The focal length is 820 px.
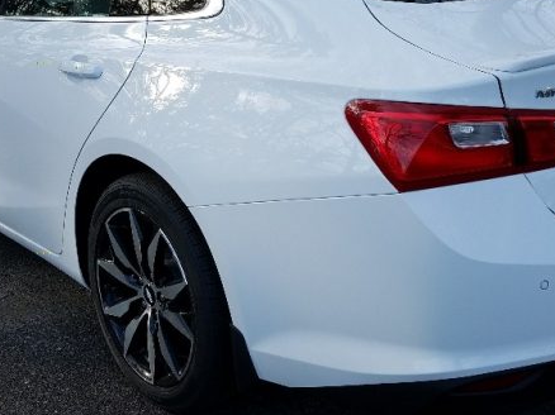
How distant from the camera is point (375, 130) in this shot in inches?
73.7

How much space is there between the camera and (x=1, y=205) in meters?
3.27

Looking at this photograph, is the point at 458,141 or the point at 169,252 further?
the point at 169,252

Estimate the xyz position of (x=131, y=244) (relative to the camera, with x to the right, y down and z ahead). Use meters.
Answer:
(-0.47, 0.12, 2.64)

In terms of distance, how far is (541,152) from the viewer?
6.11 feet

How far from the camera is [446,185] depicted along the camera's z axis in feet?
5.98

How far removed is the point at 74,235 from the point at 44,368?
19.2 inches

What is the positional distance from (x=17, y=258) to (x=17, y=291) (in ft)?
1.23

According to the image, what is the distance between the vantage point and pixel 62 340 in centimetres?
311

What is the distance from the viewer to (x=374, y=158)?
1.86m

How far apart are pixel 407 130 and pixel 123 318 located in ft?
4.37

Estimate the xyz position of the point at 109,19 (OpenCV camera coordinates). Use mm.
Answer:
(-561, -629, 2722)

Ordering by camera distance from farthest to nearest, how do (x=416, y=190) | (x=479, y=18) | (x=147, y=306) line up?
(x=147, y=306) → (x=479, y=18) → (x=416, y=190)

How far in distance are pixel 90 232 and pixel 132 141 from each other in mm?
483

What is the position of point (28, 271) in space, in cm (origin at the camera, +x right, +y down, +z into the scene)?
(-113, 29, 373)

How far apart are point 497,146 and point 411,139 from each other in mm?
196

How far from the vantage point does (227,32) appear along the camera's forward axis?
232cm

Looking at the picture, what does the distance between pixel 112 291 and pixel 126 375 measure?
0.93ft

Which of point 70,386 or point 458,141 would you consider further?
point 70,386

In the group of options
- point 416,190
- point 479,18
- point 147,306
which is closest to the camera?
point 416,190

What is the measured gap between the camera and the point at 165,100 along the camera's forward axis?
233 centimetres

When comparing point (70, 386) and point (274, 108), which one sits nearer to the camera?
point (274, 108)

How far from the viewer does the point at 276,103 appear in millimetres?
2063
